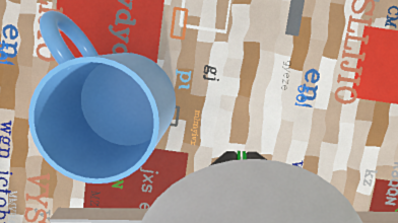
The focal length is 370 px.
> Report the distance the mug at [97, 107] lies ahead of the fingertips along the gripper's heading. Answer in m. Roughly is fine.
about 0.14 m
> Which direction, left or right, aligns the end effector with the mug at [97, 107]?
left
